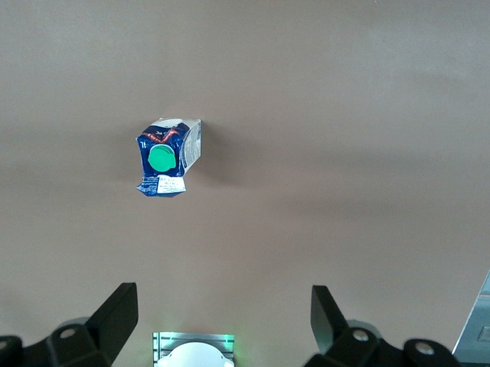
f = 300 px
- What is the depth value of the green cap?
- 375 mm
- Please work out how wide the green cap is.
- 34 mm
